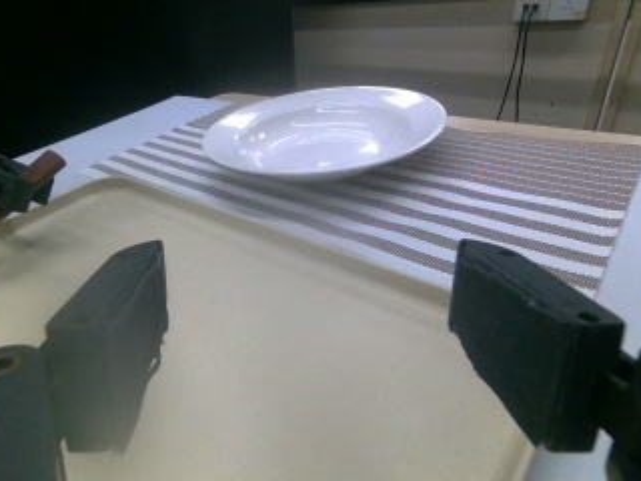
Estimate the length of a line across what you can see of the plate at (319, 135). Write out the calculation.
Actual size ≈ 19.9 cm
Edges: (203, 146), (446, 122)
Size in the image = √((446 − 203)² + (146 − 122)²) = 244 px
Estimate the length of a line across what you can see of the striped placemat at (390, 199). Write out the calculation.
Actual size ≈ 45.9 cm
Edges: (85, 169), (619, 223)
Size in the image = √((619 − 85)² + (223 − 169)²) = 537 px
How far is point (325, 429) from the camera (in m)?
0.172
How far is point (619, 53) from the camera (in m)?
1.150
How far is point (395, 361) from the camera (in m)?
0.196
